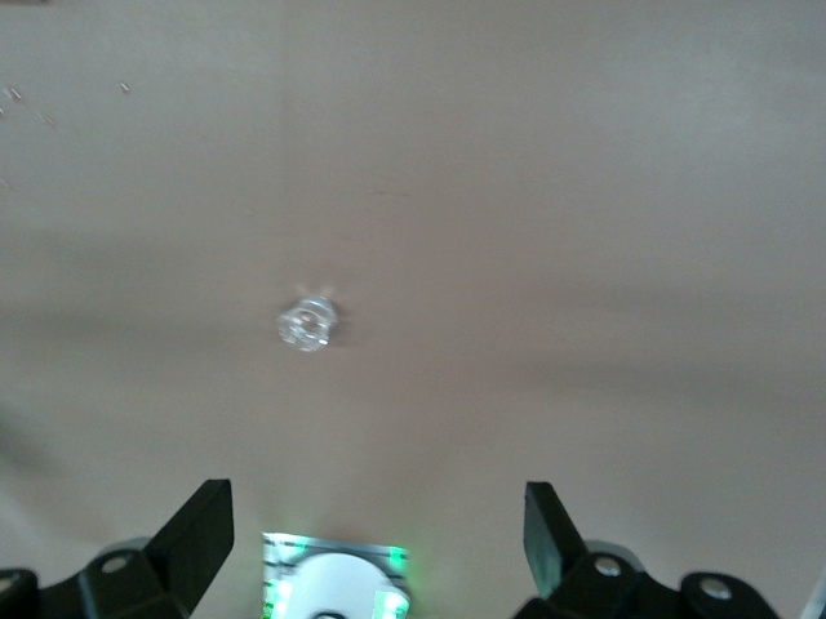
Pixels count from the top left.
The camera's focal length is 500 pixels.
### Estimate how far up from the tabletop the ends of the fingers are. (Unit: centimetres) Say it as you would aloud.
Forty-one centimetres.

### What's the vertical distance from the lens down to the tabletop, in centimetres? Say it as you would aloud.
Fifty-five centimetres.

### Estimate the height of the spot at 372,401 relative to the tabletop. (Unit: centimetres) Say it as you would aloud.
Zero centimetres.

